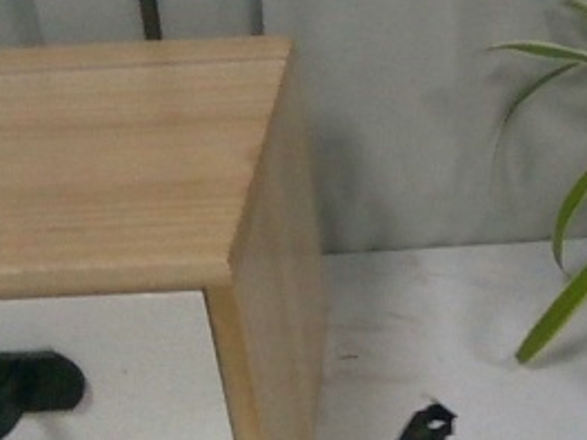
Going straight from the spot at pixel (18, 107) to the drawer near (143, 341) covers 187 millimeters.
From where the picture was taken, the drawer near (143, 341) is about 343 millimeters away.
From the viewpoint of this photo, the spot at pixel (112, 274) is 328 millimeters away.
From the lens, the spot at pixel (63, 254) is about 337 millimeters away.
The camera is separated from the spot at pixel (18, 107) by 476 millimeters.
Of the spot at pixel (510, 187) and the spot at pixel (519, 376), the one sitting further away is the spot at pixel (510, 187).
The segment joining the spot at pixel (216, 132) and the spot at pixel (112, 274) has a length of 116 millimeters.
